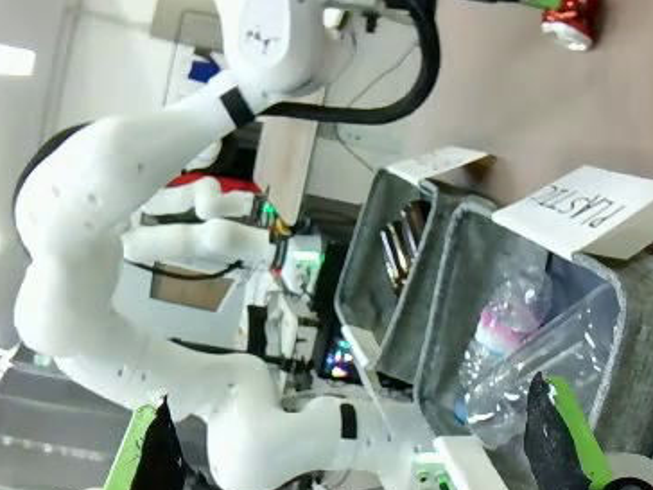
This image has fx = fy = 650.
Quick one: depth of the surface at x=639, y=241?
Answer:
The camera sees the surface at x=639, y=241 at a depth of 39.6 centimetres.
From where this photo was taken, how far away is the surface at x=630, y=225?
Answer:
In this image, the depth of the surface at x=630, y=225 is roughly 39.3 centimetres.
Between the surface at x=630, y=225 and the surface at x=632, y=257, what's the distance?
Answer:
The surface at x=630, y=225 and the surface at x=632, y=257 are 2.4 centimetres apart.
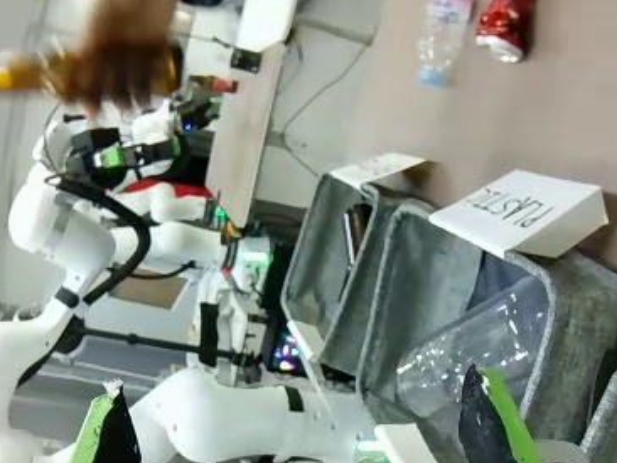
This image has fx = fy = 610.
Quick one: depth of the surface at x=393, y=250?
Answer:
The camera sees the surface at x=393, y=250 at a depth of 61.4 centimetres.
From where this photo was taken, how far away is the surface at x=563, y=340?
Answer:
In this image, the depth of the surface at x=563, y=340 is roughly 34.6 centimetres.
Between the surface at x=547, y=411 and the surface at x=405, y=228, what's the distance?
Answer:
The surface at x=547, y=411 and the surface at x=405, y=228 are 28.5 centimetres apart.
